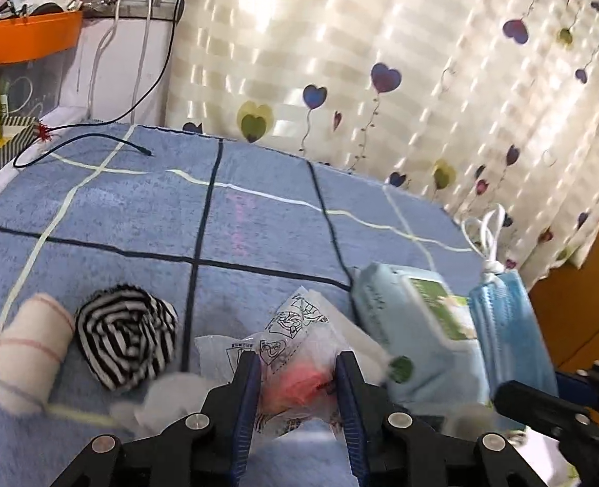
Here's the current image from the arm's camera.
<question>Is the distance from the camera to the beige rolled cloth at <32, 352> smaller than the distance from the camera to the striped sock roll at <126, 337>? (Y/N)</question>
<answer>Y.</answer>
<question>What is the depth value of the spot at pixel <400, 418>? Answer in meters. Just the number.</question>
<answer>0.07</answer>
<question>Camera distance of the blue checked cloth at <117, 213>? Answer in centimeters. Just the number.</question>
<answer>30</answer>
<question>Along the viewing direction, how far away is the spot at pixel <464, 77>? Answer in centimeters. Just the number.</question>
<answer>55</answer>
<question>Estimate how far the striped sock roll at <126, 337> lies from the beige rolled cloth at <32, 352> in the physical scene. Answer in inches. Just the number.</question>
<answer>3</answer>
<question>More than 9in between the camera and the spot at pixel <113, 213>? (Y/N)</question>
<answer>Y.</answer>
